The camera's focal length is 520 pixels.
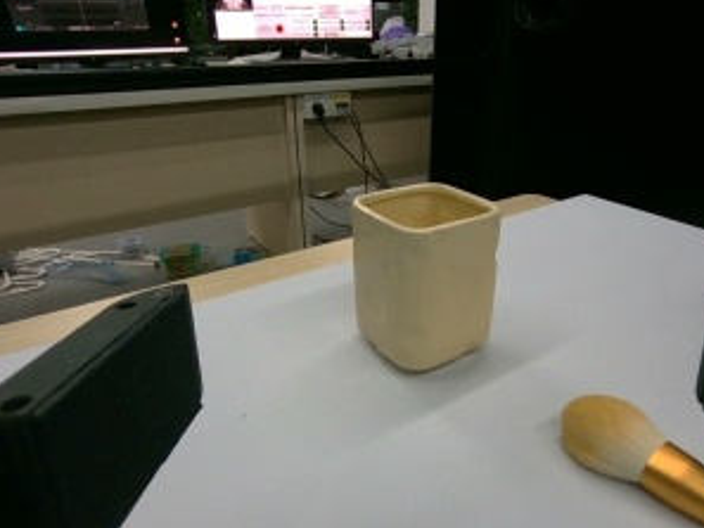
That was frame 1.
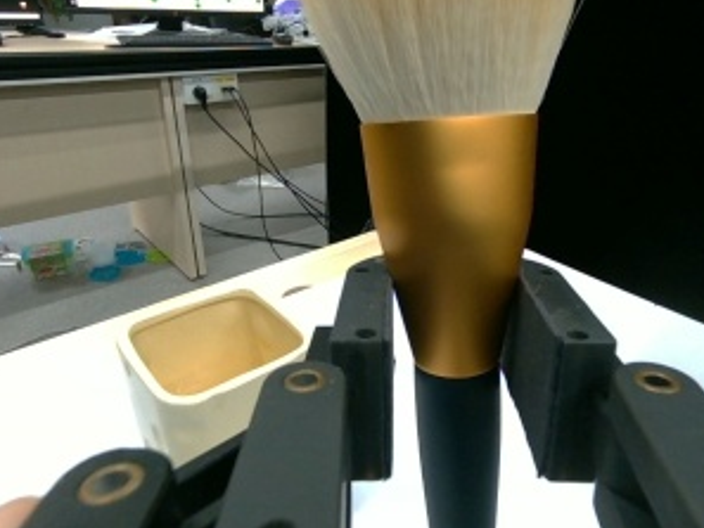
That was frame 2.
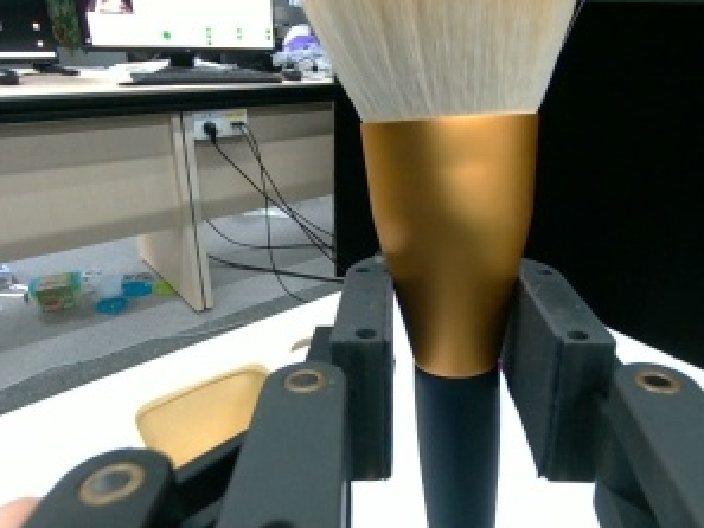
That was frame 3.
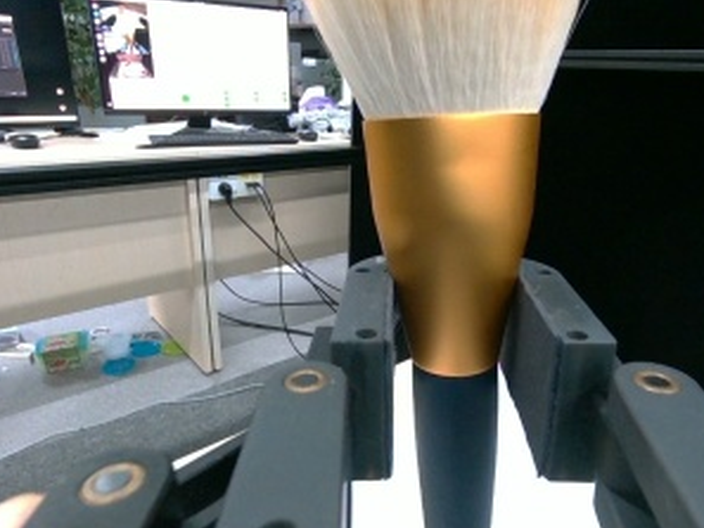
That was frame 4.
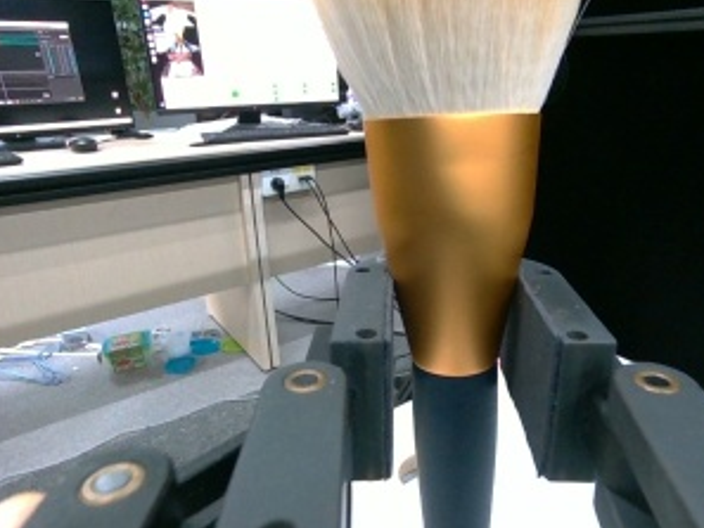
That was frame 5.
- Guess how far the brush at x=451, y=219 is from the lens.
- About 8.6 centimeters
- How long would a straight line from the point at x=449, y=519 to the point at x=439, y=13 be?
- About 10.6 centimeters
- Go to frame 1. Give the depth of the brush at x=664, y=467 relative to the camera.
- About 23.9 centimeters
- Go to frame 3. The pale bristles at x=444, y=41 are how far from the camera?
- About 7.5 centimeters
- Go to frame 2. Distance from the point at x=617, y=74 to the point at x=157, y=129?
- About 127.2 centimeters
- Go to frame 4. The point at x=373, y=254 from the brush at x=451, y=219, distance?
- About 135.6 centimeters
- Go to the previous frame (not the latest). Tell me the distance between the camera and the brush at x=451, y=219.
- About 8.7 centimeters
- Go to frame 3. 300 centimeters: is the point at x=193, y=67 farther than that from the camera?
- No
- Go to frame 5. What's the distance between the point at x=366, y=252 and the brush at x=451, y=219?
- About 172.6 centimeters
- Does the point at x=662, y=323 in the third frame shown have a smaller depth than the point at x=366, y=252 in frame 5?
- Yes
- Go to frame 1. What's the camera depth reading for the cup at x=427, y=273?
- About 31.2 centimeters
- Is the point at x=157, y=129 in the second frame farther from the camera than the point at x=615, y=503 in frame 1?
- Yes
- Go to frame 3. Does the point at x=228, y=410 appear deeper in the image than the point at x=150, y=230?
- No
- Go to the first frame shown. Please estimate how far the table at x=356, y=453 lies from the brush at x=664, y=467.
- About 16.1 centimeters
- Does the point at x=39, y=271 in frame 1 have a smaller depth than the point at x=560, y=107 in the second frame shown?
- No
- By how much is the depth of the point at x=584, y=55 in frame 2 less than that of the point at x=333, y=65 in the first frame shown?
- 25.9 centimeters
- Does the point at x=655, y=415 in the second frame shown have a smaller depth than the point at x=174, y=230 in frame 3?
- Yes
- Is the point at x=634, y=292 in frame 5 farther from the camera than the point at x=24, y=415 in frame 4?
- No
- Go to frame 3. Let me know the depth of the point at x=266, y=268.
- About 215.9 centimeters
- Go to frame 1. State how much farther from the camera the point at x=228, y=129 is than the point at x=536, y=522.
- About 142.6 centimeters
